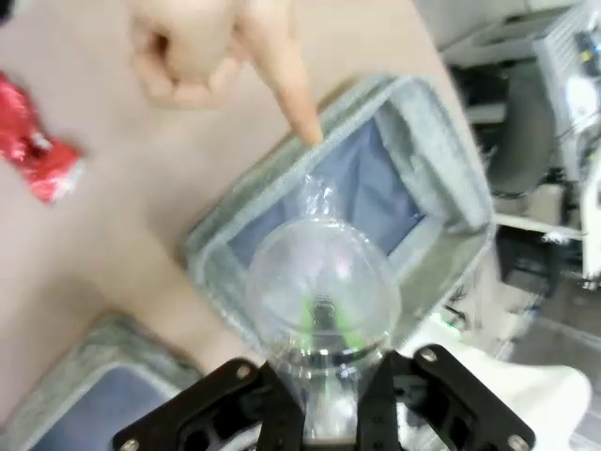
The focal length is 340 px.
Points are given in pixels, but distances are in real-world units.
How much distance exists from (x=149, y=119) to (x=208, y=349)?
9.21 inches

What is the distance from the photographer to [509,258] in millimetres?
2006

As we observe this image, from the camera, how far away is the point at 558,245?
5.778 feet

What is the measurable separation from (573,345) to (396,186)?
2.952m

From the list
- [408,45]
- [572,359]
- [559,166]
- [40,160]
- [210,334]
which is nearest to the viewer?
[40,160]

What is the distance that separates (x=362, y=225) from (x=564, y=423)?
1.468ft

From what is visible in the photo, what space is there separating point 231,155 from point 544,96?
115.6cm

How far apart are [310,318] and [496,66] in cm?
140.4

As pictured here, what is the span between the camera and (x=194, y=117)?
0.287 m

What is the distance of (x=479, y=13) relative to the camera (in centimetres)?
175.1

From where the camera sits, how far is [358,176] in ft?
1.213

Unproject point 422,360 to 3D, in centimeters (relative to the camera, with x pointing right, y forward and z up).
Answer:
(3.9, 10.3, -4.3)

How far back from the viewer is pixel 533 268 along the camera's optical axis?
188.3 cm

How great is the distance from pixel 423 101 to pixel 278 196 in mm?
183

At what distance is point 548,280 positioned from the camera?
182.4 cm

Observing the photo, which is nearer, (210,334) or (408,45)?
(210,334)

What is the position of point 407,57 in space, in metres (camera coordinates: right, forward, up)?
(0.132, 0.386, 0.222)

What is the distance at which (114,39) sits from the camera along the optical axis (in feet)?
0.773

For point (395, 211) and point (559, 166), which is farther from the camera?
point (559, 166)

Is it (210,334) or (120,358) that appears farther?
(210,334)

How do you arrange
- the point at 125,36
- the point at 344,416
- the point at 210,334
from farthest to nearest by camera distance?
the point at 210,334
the point at 125,36
the point at 344,416

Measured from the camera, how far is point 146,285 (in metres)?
0.293

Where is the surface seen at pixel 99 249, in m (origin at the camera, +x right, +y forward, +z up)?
(-0.184, 0.266, -0.017)
